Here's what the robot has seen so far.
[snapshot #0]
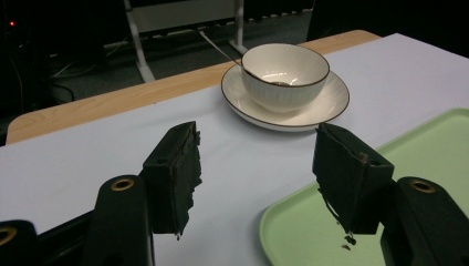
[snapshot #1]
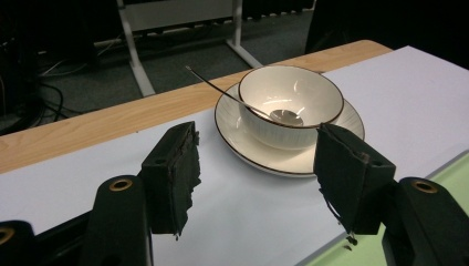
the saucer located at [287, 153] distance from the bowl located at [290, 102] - 2.7 inches
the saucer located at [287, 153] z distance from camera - 11.1 inches
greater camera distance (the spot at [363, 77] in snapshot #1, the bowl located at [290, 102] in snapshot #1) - The spot at [363, 77] in snapshot #1
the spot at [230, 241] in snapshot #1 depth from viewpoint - 8.5 inches
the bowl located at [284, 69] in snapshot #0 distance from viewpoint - 14.2 inches
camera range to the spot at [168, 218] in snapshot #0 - 3.0 inches
